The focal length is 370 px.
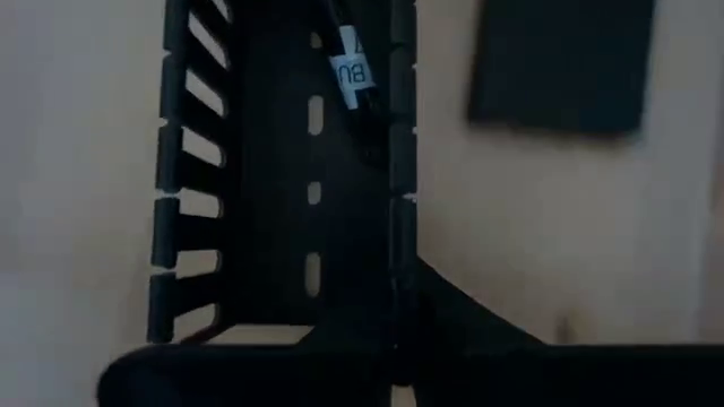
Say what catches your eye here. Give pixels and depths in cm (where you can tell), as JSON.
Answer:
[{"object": "duct", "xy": [284, 182], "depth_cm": 11.4}, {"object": "labelled wire", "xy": [348, 70]}]

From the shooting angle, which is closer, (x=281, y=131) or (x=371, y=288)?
(x=371, y=288)

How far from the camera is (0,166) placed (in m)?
0.116

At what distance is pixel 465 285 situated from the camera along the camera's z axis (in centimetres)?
11.1

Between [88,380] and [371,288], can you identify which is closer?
[371,288]

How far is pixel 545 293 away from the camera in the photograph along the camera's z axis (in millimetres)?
111

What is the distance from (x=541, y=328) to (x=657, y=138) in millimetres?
69

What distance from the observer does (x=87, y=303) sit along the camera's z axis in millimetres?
113

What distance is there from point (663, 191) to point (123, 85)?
173 mm

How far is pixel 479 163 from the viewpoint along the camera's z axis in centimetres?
11.3

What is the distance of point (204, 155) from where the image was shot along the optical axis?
0.388 feet

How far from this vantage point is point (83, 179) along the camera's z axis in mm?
115

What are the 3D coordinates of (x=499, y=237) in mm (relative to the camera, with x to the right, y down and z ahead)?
(41, 10, 112)

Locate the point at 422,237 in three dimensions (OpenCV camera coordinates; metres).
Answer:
(0.018, 0.010, 0.112)

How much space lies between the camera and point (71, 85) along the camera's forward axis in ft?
0.385

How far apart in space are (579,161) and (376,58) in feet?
0.232

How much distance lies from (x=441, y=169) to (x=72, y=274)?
12.0cm
